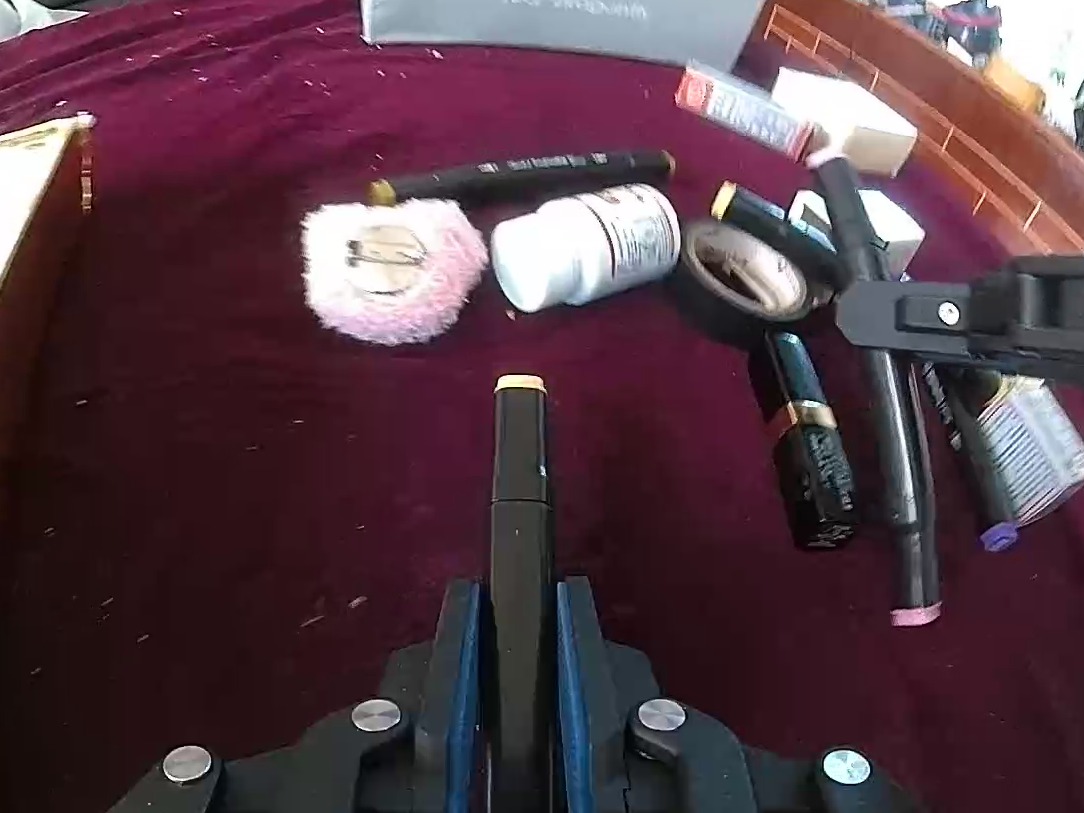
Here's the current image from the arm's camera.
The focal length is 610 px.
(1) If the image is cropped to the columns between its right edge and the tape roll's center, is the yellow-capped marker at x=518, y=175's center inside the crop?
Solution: no
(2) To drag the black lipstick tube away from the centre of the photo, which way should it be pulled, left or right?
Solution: right
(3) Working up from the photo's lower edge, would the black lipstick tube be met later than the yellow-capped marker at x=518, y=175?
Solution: no
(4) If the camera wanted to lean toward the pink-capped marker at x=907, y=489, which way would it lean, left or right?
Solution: right
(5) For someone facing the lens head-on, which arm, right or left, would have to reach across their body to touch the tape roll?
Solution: right
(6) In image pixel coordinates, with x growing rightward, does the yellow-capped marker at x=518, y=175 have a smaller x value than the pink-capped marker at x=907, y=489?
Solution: yes
